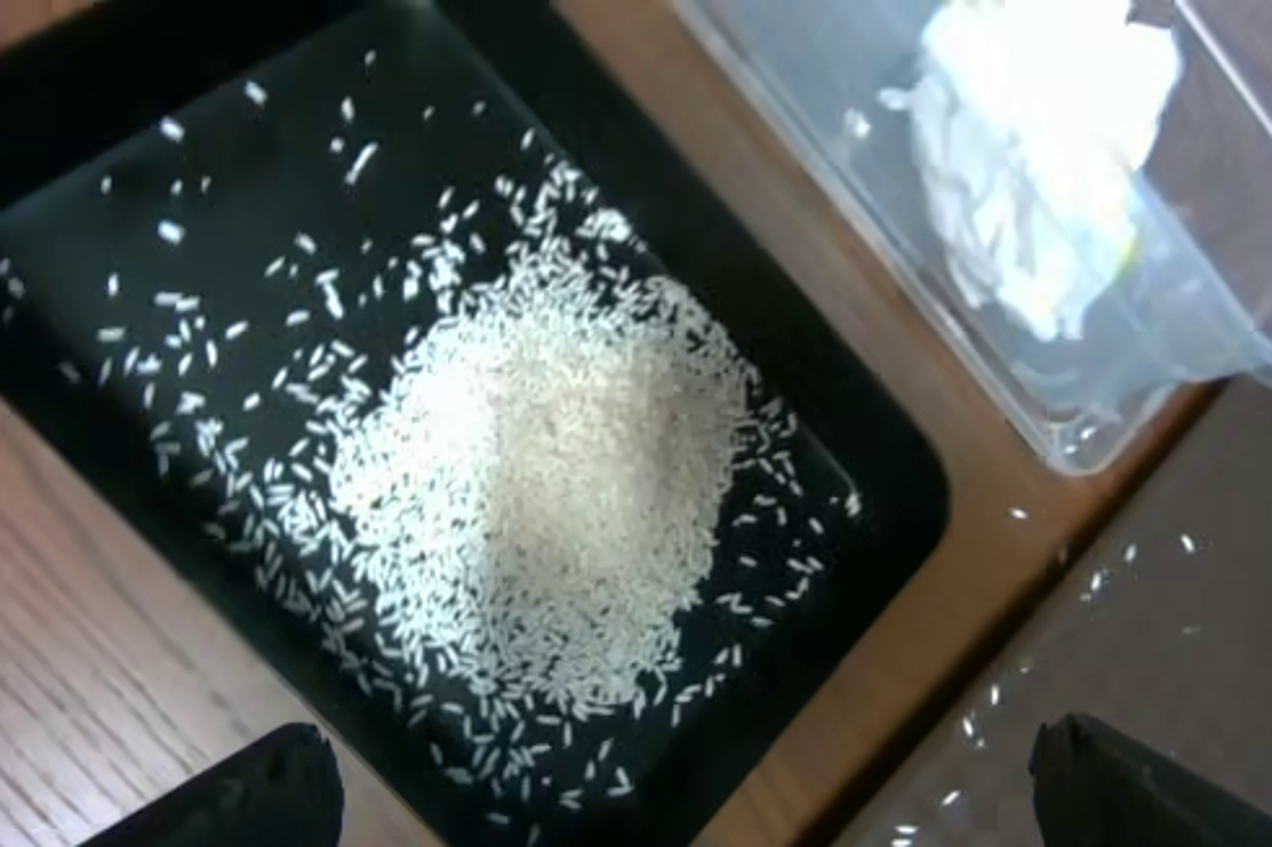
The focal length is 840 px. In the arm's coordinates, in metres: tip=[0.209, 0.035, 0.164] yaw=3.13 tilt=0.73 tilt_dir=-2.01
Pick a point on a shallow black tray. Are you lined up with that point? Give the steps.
Shallow black tray: at (55, 180)
Spot straight below the gripper: (478, 680)
Gap right in the image ≈ -0.128 m
Gap up in the image ≈ 0.141 m
Image right, in the arm's axes = (cos(yaw), sin(yaw)) = (cos(3.13), sin(3.13)) = (-1.000, 0.012)
Image up, in the arm's axes = (-sin(yaw), cos(yaw)) = (-0.012, -1.000)
Move = gap right × image right + gap up × image up = -0.128 × (-1.000, 0.012) + 0.141 × (-0.012, -1.000) = (0.126, -0.143) m
Target = tip + move = (0.209, 0.035) + (0.126, -0.143) = (0.335, -0.108) m
Length of the move = √(0.126² + (-0.143)²) = 0.191 m
Lined up (within 0.02 m)? 0.191 ≥ 0.02, so no
